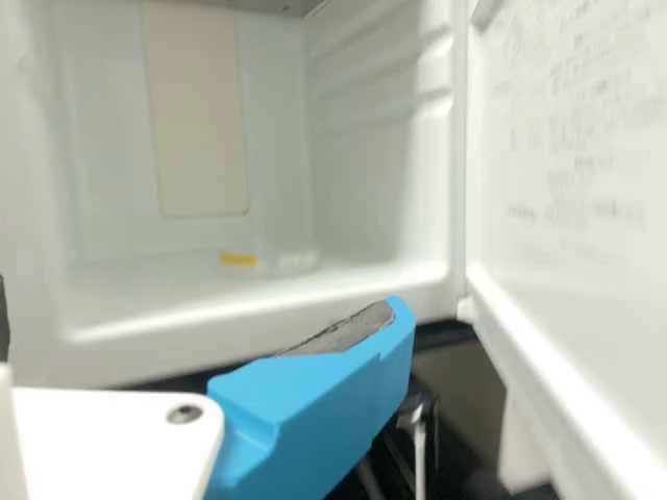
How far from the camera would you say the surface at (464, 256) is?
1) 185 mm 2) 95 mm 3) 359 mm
3
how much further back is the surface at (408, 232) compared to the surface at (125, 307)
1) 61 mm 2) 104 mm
2
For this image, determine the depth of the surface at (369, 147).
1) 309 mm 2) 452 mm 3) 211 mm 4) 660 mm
2
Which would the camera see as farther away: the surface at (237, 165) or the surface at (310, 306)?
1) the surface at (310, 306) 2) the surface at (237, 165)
2
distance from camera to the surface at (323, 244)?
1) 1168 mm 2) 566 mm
2
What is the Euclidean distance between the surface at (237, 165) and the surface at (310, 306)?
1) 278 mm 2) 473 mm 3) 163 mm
1
